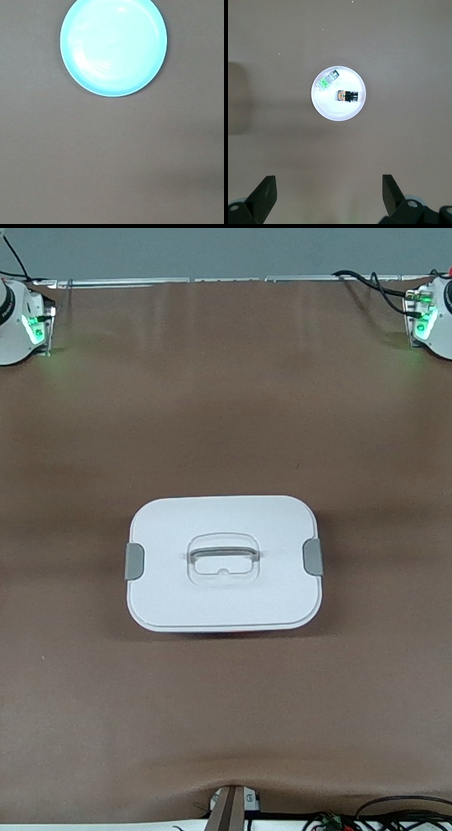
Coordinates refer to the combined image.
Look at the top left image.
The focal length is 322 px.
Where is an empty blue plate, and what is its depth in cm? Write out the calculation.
Pixel: (114, 41)
Endpoints: (60, 41), (167, 41)
Span in the image = 167 - 60 = 107 px
Physical span ~ 18.7 cm
Depth = focal length * physical span / span in the image = 322 * 18.7 / 107 = 56.3 cm
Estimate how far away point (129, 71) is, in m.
0.572
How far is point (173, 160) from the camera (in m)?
0.605
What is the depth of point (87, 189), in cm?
62.5
